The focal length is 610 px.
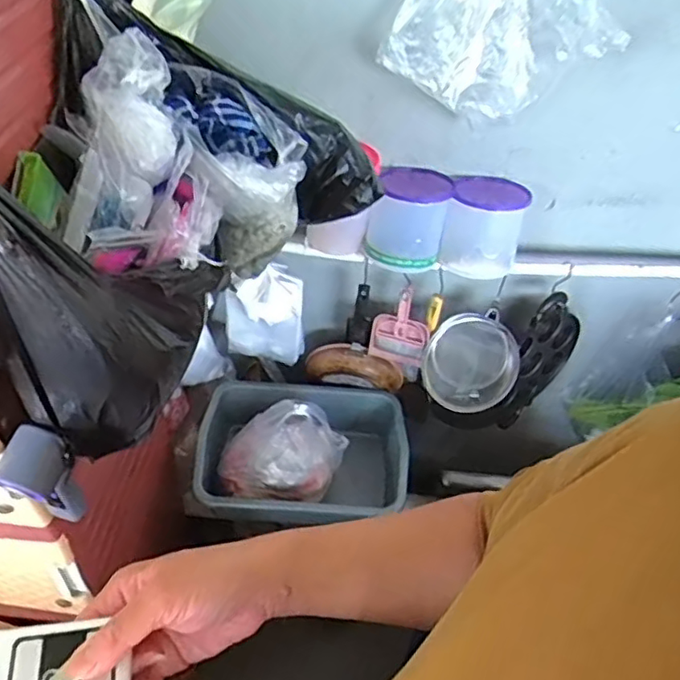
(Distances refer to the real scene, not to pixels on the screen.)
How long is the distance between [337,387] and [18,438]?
0.84m

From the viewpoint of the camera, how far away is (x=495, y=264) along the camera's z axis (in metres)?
1.12

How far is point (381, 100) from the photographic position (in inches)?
42.46

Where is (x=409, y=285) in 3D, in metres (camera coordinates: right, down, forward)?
(0.141, -0.110, 1.238)

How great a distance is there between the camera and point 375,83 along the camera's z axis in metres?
1.04

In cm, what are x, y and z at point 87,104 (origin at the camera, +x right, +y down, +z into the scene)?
(-25.8, -24.1, 62.3)

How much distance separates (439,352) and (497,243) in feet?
0.91

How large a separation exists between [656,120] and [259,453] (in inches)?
36.84

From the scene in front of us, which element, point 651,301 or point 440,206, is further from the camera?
point 651,301

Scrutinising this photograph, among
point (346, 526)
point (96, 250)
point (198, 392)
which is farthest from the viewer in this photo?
point (198, 392)

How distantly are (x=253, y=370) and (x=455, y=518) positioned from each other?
3.318 ft

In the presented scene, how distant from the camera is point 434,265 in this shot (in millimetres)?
1158

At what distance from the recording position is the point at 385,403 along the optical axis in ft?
4.52

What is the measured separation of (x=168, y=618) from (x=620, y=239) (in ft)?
3.78

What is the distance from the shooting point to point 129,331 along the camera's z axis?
0.57 m

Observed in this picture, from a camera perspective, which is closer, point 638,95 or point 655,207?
point 638,95

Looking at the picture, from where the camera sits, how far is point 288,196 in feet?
2.31

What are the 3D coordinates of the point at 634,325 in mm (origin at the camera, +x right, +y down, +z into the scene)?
(629, -30, 1301)

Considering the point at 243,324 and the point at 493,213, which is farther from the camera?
the point at 243,324

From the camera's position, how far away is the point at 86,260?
0.53 metres

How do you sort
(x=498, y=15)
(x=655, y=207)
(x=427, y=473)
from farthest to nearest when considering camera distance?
1. (x=427, y=473)
2. (x=655, y=207)
3. (x=498, y=15)

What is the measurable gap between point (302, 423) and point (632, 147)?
0.78 meters

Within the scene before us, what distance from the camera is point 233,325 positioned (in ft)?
4.24
